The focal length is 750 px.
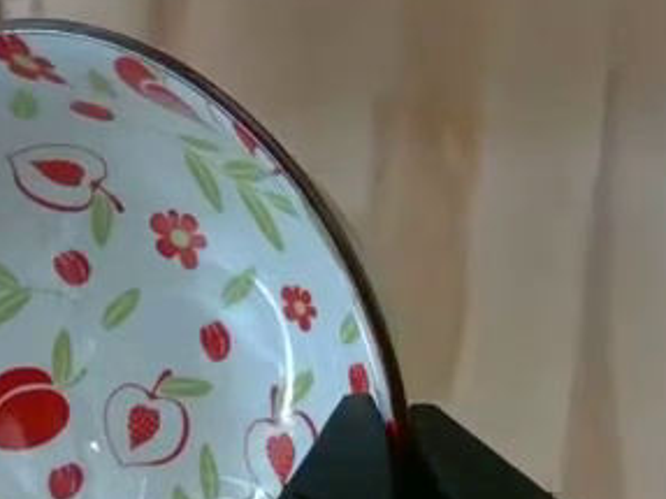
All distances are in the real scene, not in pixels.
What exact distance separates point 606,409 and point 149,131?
0.218 metres

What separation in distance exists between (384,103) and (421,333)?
0.314 feet

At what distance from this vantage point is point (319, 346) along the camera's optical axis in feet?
0.425

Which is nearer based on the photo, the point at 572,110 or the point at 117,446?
the point at 117,446

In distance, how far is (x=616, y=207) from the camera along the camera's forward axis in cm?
28.4

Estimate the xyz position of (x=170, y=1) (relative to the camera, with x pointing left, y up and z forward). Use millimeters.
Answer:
(74, 112, 350)

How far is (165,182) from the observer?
0.138m

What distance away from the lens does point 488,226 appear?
0.981ft

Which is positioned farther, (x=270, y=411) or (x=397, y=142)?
(x=397, y=142)

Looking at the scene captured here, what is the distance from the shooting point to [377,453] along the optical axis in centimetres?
8.3

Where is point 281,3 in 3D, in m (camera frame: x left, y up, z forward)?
(0.022, 0.105, 0.330)

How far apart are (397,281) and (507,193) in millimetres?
56

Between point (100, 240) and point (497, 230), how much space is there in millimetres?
187

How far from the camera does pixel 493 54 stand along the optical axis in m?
0.302

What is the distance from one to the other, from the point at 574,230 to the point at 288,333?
0.608 feet

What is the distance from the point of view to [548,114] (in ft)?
0.964

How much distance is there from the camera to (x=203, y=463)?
144mm

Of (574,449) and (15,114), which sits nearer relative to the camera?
(15,114)

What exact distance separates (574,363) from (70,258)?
205 millimetres

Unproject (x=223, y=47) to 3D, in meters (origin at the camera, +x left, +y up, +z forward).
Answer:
(0.048, 0.089, 0.340)

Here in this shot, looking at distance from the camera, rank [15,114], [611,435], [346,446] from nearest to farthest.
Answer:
[346,446] < [15,114] < [611,435]

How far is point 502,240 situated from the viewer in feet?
0.975

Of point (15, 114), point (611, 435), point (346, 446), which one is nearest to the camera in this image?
point (346, 446)
